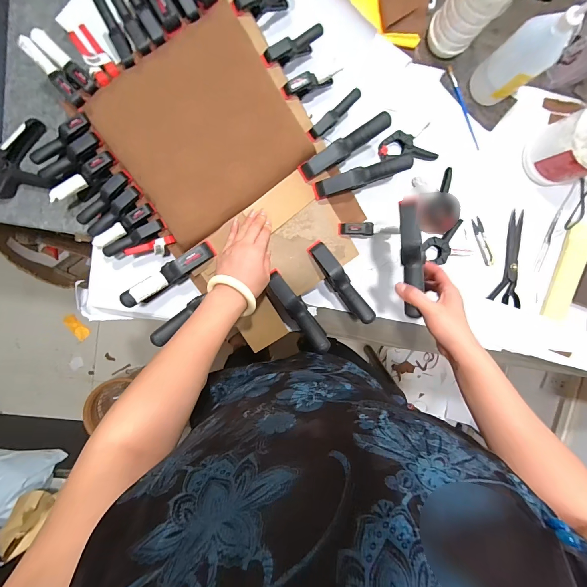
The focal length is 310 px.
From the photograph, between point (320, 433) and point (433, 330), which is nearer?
point (320, 433)

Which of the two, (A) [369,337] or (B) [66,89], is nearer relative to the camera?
(B) [66,89]

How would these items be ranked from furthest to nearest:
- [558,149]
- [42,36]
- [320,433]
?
[558,149], [42,36], [320,433]

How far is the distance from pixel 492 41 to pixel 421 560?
0.892 meters

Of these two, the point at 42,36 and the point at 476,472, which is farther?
the point at 42,36

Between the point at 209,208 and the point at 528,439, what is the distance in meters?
0.544

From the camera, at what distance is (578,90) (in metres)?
0.645

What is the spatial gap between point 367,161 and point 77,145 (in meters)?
0.504

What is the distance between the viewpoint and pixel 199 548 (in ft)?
0.542

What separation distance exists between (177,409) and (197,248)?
10.62 inches

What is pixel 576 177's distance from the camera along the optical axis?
0.655 meters

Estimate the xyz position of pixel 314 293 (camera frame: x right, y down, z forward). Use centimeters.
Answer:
(4.2, 0.0, 62.4)

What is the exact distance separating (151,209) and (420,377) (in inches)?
54.77

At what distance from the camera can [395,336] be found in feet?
2.135

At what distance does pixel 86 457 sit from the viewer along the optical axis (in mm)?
290

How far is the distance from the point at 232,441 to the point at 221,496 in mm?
50

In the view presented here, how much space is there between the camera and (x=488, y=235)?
64.5 centimetres

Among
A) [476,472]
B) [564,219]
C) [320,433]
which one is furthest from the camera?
[564,219]

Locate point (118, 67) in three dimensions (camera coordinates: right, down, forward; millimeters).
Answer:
(-273, -354, 481)

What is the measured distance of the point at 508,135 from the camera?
0.629 meters

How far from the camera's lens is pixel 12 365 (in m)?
1.439

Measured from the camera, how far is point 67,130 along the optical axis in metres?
0.477

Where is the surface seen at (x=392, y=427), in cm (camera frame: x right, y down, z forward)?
(7.5, 10.2, 23.3)
